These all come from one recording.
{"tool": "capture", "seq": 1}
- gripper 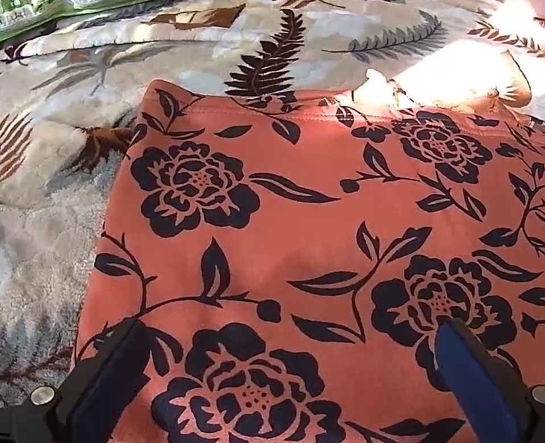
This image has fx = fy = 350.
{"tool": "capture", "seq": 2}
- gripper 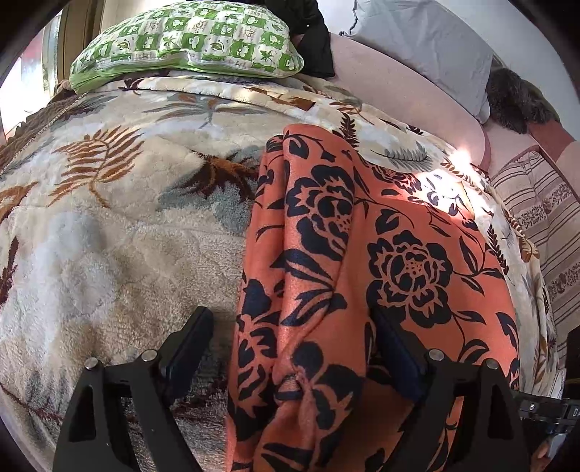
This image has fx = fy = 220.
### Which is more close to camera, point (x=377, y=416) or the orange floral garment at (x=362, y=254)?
point (x=377, y=416)

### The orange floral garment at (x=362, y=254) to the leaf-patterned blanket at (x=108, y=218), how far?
approx. 0.162 metres

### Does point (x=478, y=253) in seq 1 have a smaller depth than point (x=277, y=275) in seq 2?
nope

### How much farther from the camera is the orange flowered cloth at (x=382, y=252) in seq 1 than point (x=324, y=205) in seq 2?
0.059 metres

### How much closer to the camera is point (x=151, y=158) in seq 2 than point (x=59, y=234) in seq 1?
0.039 metres

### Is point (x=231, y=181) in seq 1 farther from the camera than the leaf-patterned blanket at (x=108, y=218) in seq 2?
yep

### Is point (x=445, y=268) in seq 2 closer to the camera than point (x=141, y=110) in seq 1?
yep

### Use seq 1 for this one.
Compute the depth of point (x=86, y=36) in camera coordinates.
approx. 0.363 metres

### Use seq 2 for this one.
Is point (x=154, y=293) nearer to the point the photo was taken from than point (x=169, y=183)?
yep

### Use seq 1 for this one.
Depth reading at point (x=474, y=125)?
approx. 0.243 metres

